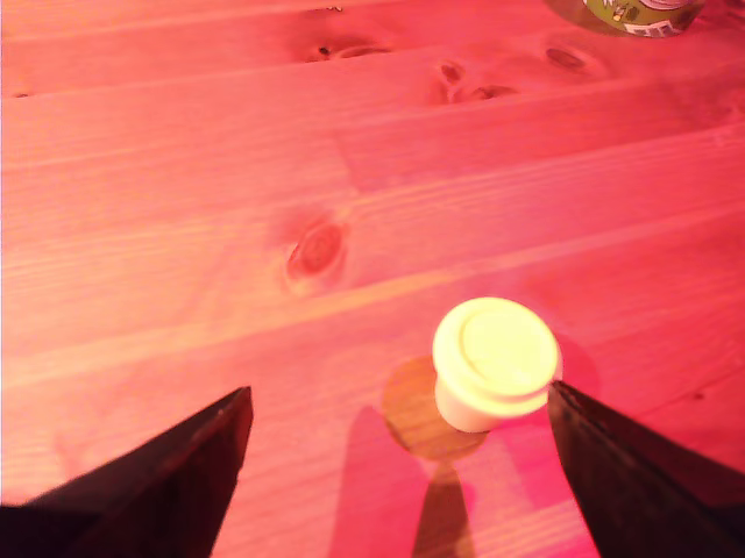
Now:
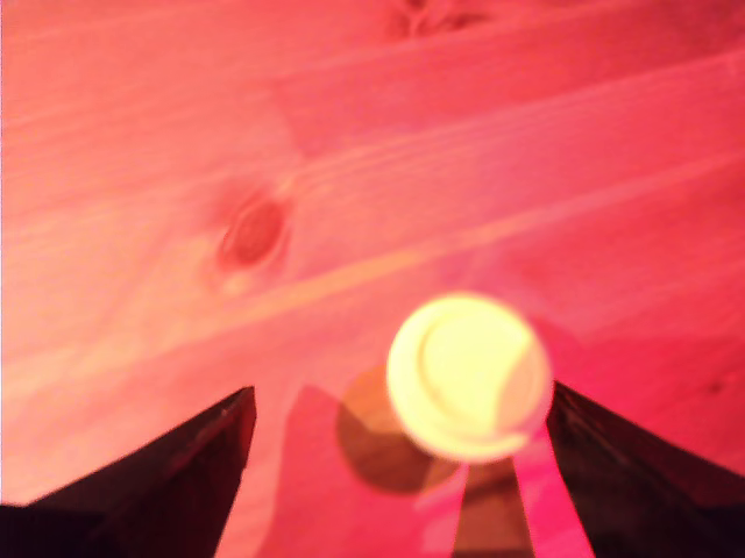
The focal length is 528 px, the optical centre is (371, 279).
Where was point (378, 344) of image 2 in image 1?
[418, 342]
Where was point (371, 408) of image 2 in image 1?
[412, 392]
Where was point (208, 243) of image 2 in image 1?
[281, 254]
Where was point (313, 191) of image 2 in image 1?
[367, 218]
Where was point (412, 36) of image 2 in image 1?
[450, 102]
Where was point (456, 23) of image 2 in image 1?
[487, 94]
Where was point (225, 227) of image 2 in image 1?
[294, 242]
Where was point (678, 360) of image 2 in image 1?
[668, 372]
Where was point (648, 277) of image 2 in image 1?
[645, 303]
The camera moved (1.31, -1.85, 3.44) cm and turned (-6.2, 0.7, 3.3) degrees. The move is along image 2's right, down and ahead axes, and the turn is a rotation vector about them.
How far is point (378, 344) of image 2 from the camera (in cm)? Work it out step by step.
In image 1: (418, 342)
Lens distortion: small
Without the rotation = (418, 342) rotated by (6.2, -0.7, -3.3) degrees = (413, 282)
Parallax in y = 282 - 344 = -62 px
Pixels from centre = 282 - 279 = 3 px
Depth = (focal length * move down - pixels from centre * move ahead) / parallax = (528 * (-1.85) - 3 * 3.44) / (-62) = (-976.8 - 10.32) / (-62) = -987.12 / (-62) = 15.9 cm
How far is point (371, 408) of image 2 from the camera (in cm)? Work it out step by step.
In image 1: (412, 392)
Lens distortion: small
Without the rotation = (412, 392) rotated by (6.2, -0.7, -3.3) degrees = (410, 331)
Parallax in y = 331 - 408 = -77 px
Pixels from centre = 331 - 279 = 52 px
Depth = (focal length * move down - pixels from centre * move ahead) / parallax = (528 * (-1.85) - 52 * 3.44) / (-77) = (-976.8 - 178.88) / (-77) = -1155.68 / (-77) = 15.0 cm
